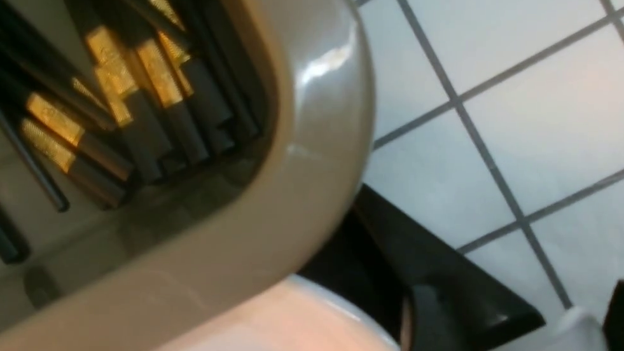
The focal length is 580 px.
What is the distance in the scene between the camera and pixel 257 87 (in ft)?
0.517

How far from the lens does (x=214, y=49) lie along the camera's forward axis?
0.508 feet

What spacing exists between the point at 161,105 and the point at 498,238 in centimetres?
10.5

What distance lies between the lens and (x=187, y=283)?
92mm

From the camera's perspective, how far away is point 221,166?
0.176 meters

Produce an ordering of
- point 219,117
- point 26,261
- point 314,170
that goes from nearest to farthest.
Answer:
point 314,170, point 219,117, point 26,261

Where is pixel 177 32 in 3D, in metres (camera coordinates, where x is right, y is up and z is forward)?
(-0.036, 0.038, 0.154)

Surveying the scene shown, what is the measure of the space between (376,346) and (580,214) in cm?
7.2

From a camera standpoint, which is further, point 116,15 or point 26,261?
point 26,261

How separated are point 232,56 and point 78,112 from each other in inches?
2.13

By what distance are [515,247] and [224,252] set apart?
10.8cm

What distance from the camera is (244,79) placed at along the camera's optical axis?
15.7cm

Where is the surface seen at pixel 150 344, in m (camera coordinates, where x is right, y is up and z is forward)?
(-0.026, -0.027, 0.093)

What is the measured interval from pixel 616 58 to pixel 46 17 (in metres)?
0.174

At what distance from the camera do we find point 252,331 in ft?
0.568

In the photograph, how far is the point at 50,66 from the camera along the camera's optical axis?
181mm

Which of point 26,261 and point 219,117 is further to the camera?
point 26,261

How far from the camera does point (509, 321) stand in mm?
142

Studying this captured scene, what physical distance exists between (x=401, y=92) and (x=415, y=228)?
0.045 meters

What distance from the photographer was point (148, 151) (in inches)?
6.47

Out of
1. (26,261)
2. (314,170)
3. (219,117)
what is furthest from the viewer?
(26,261)

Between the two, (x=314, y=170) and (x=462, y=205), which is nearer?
(x=314, y=170)

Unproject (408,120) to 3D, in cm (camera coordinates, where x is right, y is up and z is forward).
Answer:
(2.9, 1.7, 17.3)
